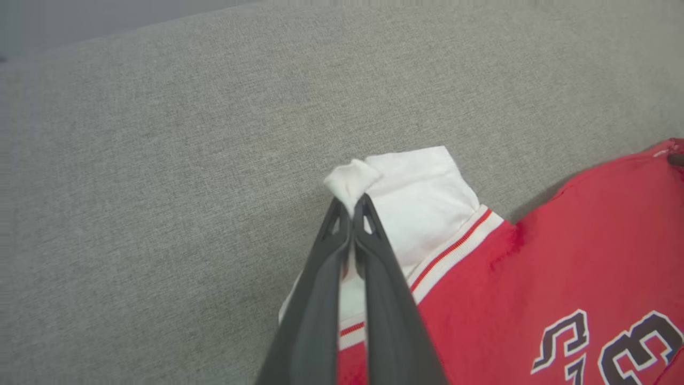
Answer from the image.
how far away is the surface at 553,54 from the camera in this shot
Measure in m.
0.246m.
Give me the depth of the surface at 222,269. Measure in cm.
14.8cm.
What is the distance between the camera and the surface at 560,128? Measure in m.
0.217m.
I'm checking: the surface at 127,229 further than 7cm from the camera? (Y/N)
Y.
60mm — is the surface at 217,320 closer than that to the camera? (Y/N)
N.
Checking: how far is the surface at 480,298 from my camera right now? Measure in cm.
16.1cm.
